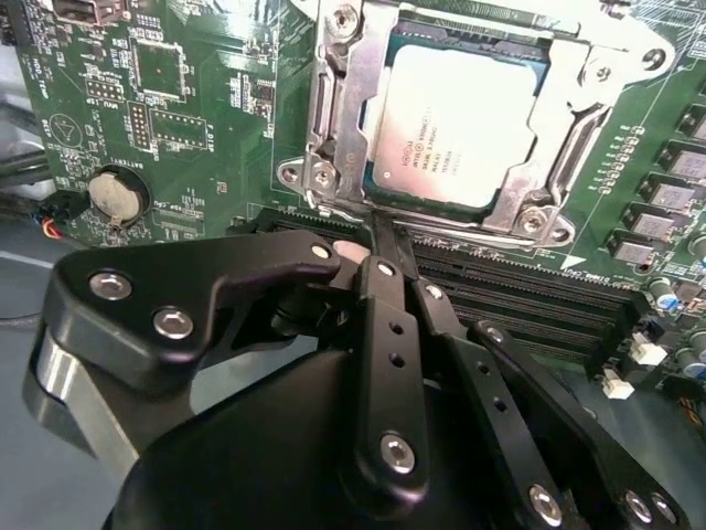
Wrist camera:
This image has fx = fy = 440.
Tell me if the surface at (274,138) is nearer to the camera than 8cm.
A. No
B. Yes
A
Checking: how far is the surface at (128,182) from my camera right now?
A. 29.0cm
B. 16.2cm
B
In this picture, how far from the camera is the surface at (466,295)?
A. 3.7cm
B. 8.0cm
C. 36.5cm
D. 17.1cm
D
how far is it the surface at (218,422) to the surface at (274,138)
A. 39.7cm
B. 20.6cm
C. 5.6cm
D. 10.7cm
D
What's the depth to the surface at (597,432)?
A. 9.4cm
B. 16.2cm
A
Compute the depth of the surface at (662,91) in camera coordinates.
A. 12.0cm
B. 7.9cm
A
